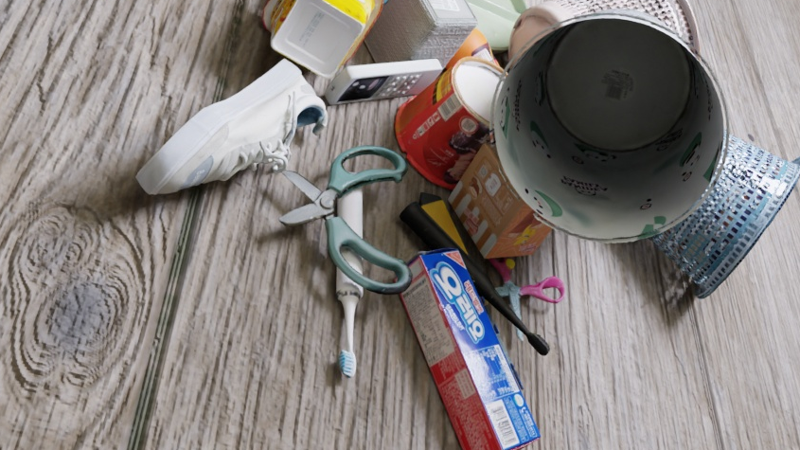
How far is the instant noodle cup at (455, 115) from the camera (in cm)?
102.9
